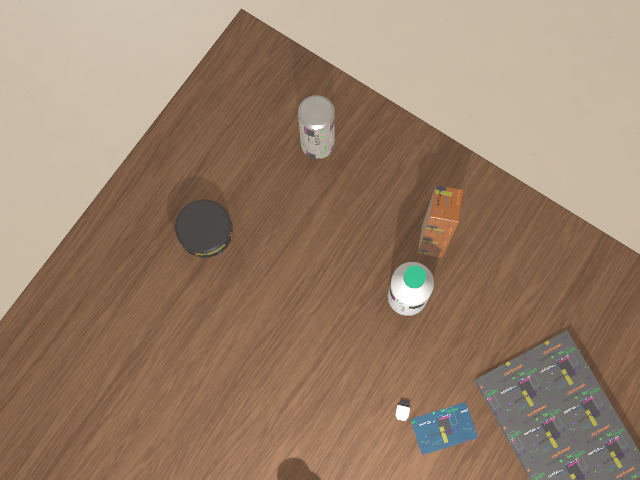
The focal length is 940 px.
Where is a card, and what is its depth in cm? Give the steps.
Location: (444, 428)
Opposite edges: (416, 436), (471, 419)
Size in the image = √((471 − 416)² + (436 − 419)²) = 58 px
True size ≈ 8.3 cm
Depth = focal length × true size ÷ size in the image = 940 × 8.3 ÷ 58 = 134.5 cm
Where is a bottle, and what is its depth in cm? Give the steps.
Location: (410, 288)
Opposite edges: (390, 282), (429, 295)
Size in the image = √((429 − 390)² + (295 − 282)²) = 41 px
True size ≈ 5.7 cm
Depth = focal length × true size ÷ size in the image = 940 × 5.7 ÷ 41 = 130.7 cm
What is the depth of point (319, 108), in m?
1.360
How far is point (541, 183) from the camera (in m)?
2.147
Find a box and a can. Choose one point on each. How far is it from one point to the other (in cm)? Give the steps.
Box: at (440, 221), depth ≈ 125.9 cm
Can: at (317, 126), depth ≈ 135.4 cm
Gap across the image ≈ 21.5 cm
Depth gap = 135.4 − 125.9 = 9.5 cm
Straight-line distance = √(gap across the image² + depth gap²) = √(21.5² + 9.5²) = 23.5 cm
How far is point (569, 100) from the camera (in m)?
2.198
